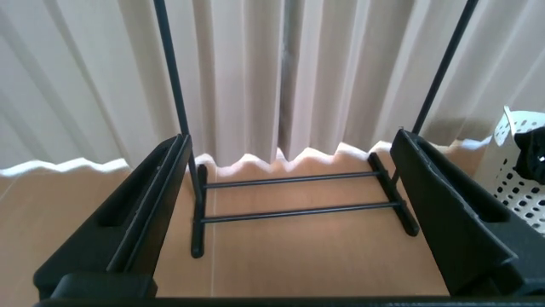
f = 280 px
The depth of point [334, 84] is 102.3 cm.
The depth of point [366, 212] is 105.3 cm.
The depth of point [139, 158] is 116.4 cm.
